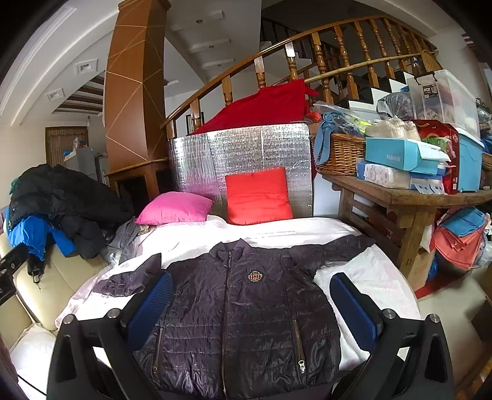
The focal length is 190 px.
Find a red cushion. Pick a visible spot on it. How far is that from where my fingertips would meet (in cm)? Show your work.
Where the fingertips would meet: pixel (251, 268), depth: about 12.9 cm
Red cushion: pixel (258, 196), depth: about 120.7 cm
Forward = object depth - fingertip depth = 120.7 - 12.9 = 107.8 cm
Right of the fingertips: about 5.5 cm
Down from the fingertips: about -16.4 cm
Straight-line distance = sqrt(forward^2 + right^2 + down^2) = sqrt(107.8^2 + 5.5^2 + (-16.4)^2) = 109.2 cm
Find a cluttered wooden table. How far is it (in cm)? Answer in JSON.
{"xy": [408, 196], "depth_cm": 49.8}
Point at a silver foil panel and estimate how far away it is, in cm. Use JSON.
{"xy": [246, 153], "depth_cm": 127.7}
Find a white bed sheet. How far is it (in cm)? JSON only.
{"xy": [369, 270], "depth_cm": 54.2}
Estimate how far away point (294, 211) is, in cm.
139.6
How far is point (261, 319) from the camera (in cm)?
42.0
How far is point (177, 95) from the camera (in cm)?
396.7
